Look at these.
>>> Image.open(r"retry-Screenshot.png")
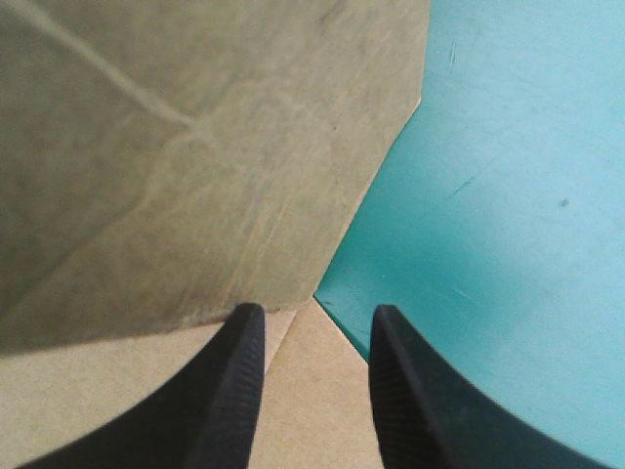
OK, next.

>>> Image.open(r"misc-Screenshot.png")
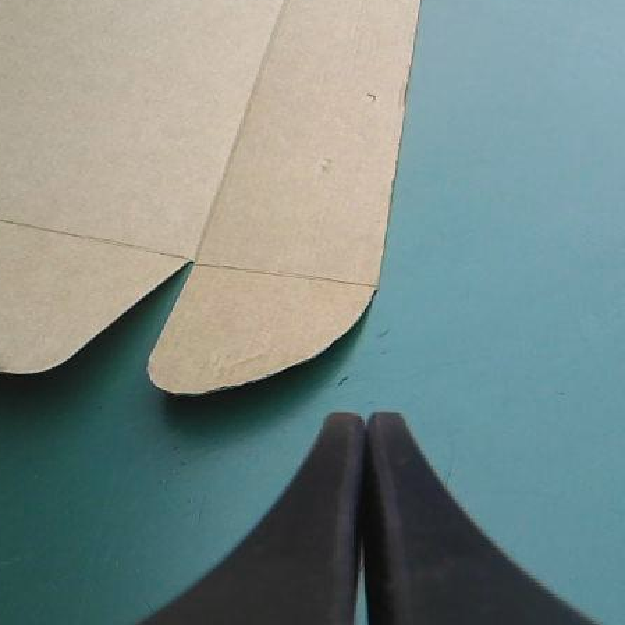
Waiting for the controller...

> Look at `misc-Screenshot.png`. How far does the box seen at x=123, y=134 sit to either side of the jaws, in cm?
14 centimetres left
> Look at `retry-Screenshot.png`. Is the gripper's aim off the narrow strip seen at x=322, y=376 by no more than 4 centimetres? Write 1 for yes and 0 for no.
0
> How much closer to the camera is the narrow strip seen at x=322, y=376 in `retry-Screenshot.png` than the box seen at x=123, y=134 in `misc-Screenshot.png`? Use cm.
20 centimetres
